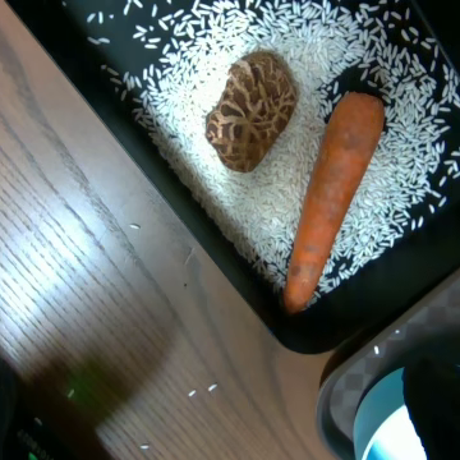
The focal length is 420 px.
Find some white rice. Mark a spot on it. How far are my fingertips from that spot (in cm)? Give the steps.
Where the fingertips would meet: at (206, 377), depth ≈ 9.5 cm
White rice: at (318, 36), depth ≈ 23.6 cm
Forward = object depth − fingertip depth = 23.6 − 9.5 = 14.1 cm
Right of the fingertips ≈ 6.3 cm
Down from the fingertips ≈ -14.5 cm
Total distance = √(forward² + right² + down²) = √(14.1² + 6.3² + (-14.5)²) = 21.2 cm
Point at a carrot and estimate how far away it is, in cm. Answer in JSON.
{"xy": [355, 122], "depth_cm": 22.1}
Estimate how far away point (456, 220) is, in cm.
25.7
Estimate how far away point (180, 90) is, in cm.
24.2
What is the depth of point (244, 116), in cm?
22.2
